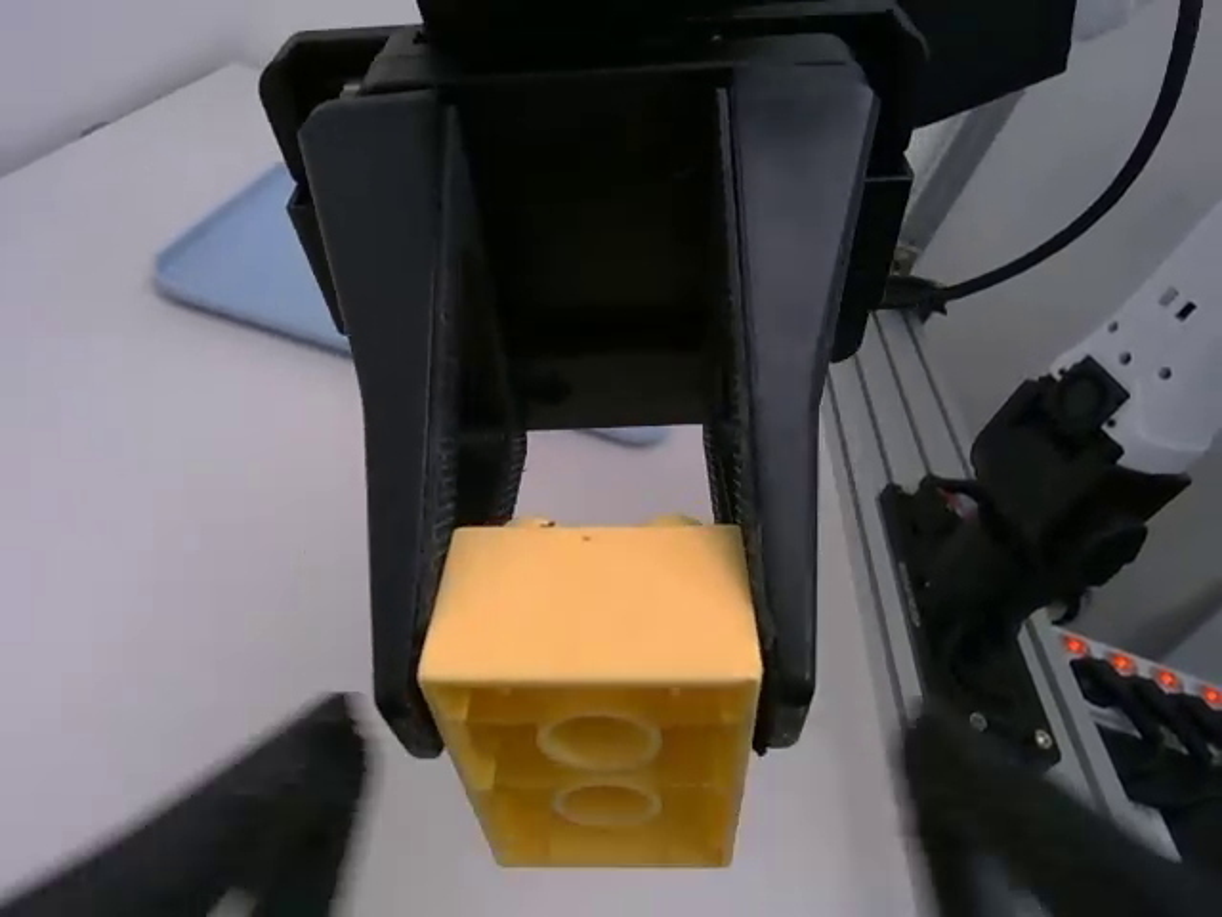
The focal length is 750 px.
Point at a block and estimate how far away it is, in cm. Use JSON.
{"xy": [602, 608], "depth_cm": 7.1}
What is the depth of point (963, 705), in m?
0.430
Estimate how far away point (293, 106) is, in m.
0.113
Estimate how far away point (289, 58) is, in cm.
11.1
